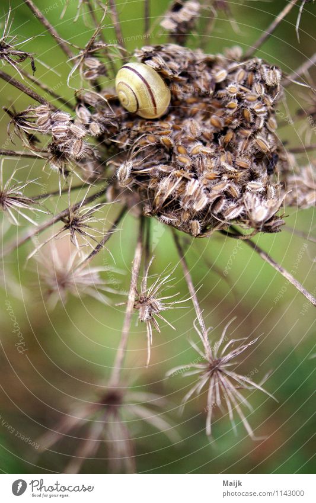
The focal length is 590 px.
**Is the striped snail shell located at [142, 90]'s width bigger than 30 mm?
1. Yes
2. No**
2.

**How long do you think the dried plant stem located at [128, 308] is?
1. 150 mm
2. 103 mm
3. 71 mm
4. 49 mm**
4.

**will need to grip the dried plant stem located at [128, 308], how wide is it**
2 mm.

